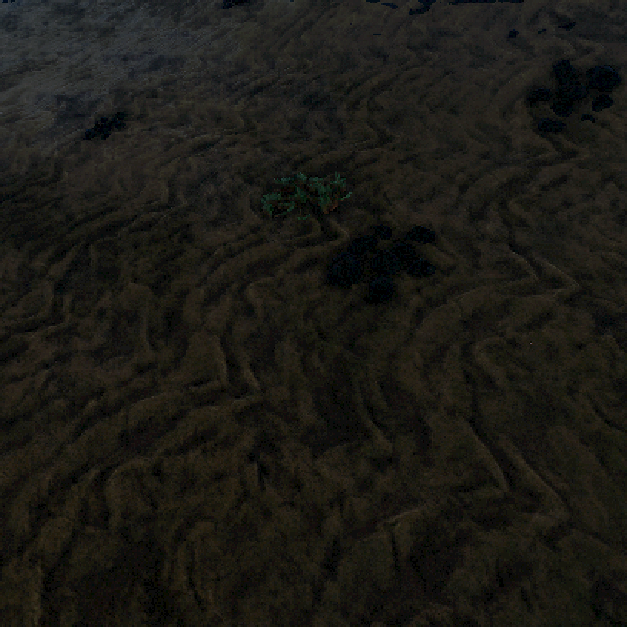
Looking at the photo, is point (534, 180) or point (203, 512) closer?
point (203, 512)

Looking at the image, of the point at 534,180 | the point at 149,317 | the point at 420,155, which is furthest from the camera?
the point at 420,155

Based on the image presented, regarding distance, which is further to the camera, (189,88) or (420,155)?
(189,88)

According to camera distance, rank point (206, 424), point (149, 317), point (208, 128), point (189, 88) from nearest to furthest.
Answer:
1. point (206, 424)
2. point (149, 317)
3. point (208, 128)
4. point (189, 88)

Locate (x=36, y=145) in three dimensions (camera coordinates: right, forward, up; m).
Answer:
(-3.06, 4.89, 1.85)

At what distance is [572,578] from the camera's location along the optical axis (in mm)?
2099

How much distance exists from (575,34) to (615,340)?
347 centimetres

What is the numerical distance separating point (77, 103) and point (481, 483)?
597 cm

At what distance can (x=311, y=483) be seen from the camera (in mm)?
2337

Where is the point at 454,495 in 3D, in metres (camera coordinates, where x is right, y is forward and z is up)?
(0.58, 2.31, -0.76)

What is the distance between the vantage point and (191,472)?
2.36m

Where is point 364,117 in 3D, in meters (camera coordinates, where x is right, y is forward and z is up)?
(0.48, 4.66, 1.90)

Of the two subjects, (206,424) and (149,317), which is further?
(149,317)

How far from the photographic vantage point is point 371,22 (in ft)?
18.8

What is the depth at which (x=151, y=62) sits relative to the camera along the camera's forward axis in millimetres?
6436

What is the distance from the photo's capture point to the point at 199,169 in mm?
4346

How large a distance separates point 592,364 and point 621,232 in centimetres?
118

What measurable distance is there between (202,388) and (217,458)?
430 mm

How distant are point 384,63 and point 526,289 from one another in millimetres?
3378

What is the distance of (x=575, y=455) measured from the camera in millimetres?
2426

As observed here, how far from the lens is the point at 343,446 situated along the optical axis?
2.47 meters

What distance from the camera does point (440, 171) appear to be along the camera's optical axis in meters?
4.02

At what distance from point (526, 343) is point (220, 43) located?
5889mm
